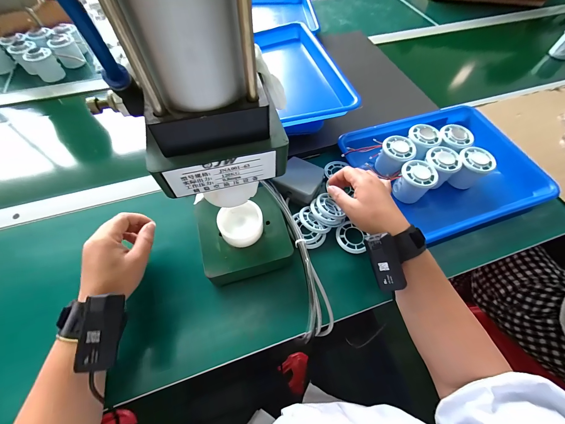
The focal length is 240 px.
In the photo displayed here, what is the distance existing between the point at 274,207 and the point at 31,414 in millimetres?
333

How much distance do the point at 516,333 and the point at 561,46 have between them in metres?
0.81

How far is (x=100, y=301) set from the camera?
0.773ft

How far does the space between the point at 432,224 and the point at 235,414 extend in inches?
20.61

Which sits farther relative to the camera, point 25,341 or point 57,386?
point 25,341

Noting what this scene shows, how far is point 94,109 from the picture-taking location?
0.16 m

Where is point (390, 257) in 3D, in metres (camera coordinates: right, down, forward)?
(0.128, 0.054, 0.291)

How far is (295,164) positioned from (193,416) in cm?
51.9

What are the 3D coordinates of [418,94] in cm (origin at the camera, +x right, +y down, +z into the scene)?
(33.4, -28.9, 59.9)

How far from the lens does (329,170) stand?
0.47 metres

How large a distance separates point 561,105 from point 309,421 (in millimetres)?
864

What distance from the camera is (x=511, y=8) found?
35.53 inches

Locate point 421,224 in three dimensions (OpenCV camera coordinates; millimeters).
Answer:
(256, 24, 450)

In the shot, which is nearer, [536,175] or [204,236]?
[204,236]

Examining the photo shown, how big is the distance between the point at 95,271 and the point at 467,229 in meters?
0.58

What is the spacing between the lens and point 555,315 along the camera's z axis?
1.797 ft

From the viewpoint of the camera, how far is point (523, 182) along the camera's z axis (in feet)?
1.60

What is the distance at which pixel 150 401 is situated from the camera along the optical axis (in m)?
0.93

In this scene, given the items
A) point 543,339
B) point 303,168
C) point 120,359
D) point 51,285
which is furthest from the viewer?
point 543,339

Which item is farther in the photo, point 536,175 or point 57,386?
point 536,175

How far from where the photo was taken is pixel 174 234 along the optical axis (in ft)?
1.35

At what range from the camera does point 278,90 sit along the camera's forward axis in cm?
24.2

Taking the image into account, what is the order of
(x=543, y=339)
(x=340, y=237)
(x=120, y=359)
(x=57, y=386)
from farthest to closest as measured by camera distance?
1. (x=543, y=339)
2. (x=340, y=237)
3. (x=120, y=359)
4. (x=57, y=386)
